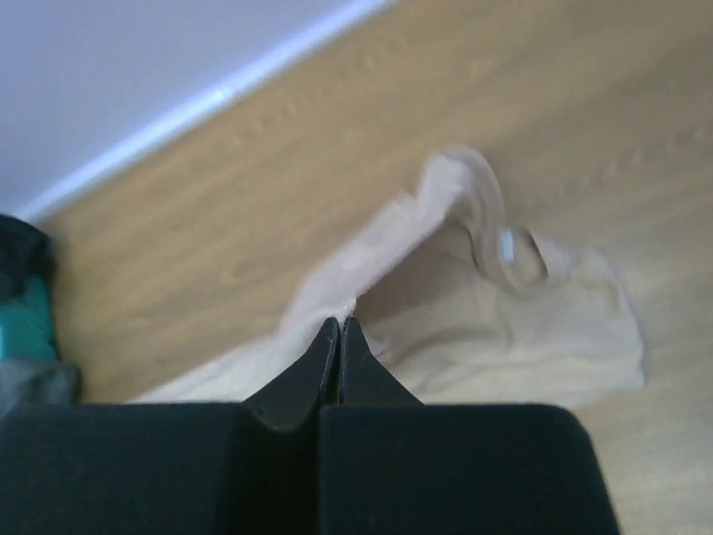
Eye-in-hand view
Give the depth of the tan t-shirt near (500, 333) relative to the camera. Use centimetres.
40.2cm

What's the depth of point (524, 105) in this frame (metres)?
0.429m

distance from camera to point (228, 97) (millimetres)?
593mm

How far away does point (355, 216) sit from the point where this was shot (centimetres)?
48.2cm

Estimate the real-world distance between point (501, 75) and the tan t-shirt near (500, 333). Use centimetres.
26.1cm

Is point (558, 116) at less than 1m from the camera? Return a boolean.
true

